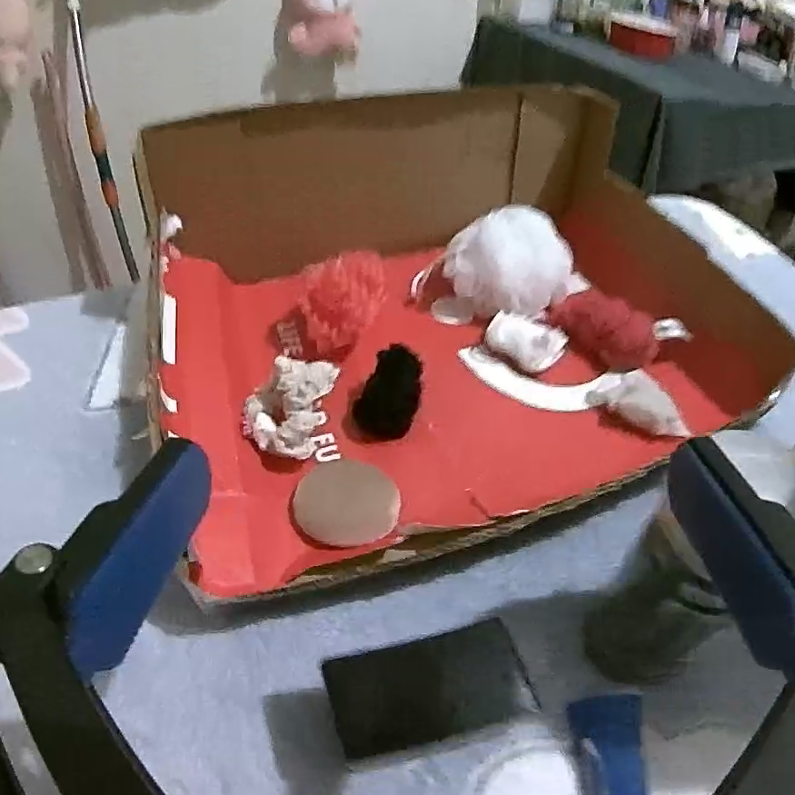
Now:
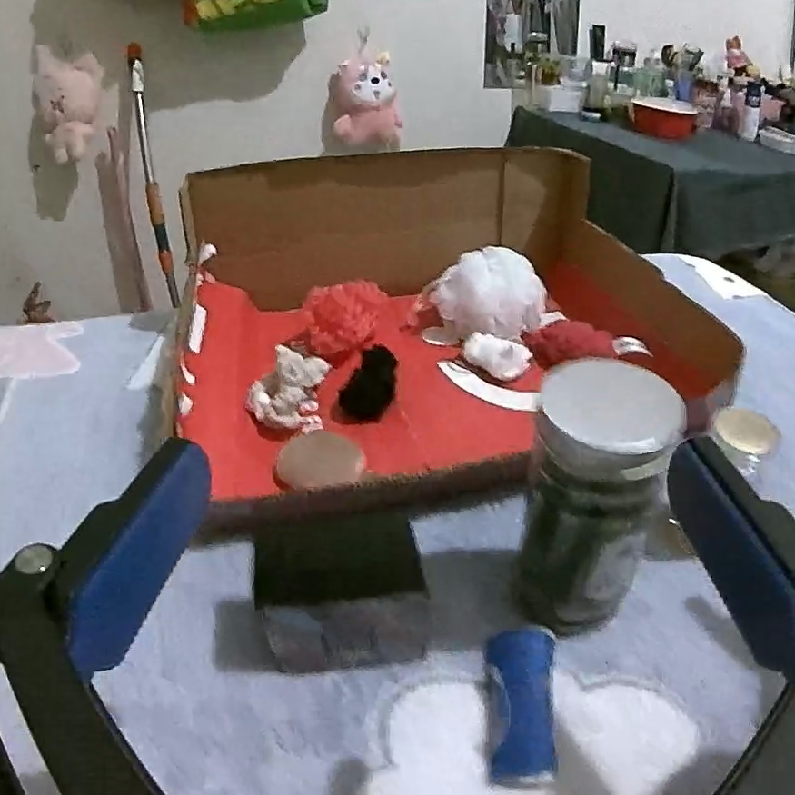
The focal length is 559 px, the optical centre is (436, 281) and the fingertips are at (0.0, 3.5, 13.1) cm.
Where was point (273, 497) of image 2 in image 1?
[301, 560]
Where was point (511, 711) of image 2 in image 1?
[609, 783]
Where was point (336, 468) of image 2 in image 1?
[369, 514]
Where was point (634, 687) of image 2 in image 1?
[716, 729]
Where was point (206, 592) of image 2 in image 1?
[249, 687]
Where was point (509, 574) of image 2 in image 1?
[579, 625]
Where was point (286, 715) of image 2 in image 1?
out of view
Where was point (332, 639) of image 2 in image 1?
[408, 731]
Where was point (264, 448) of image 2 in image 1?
[274, 484]
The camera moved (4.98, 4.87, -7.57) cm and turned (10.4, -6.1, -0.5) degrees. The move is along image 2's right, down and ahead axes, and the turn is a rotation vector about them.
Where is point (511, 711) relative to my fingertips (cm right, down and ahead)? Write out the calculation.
Match in image 1: (609, 783)
Lens distortion: too large to triangulate
Depth by eye ~ 17.6 cm
Right of the camera ~ 3.1 cm
Down from the camera ~ 17.5 cm
Offset = (right, down, depth) - fingertips = (3.1, 17.5, 17.6) - (0.0, 3.5, 13.1) = (3.1, 14.0, 4.5) cm
If I closed now, would that point be between the fingertips? no
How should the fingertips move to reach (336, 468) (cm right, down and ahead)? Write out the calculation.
Match in image 1: (369, 514)
Lens distortion: large, but it has little effect on this depth
With the camera's turn undone = (369, 514) rotated by (-10.4, 6.1, 0.5) degrees = (423, 642)
Shift in y = 642 - 468 = 174 px
Pixels from centre = 642 - 281 = 361 px
Depth = (focal length * move down - pixels from centre * move ahead) / shift = (559 * 4.87 - 361 * (-7.57)) / 174 = (2722.33 - (-2732.77)) / 174 = 5455.1 / 174 = 31.4 cm
Right of the camera ~ -5.9 cm
Down from the camera ~ 11.0 cm
Offset = (right, down, depth) - fingertips = (-5.9, 11.0, 31.4) - (0.0, 3.5, 13.1) = (-5.9, 7.5, 18.3) cm
If I closed now, would that point be between the fingertips? no
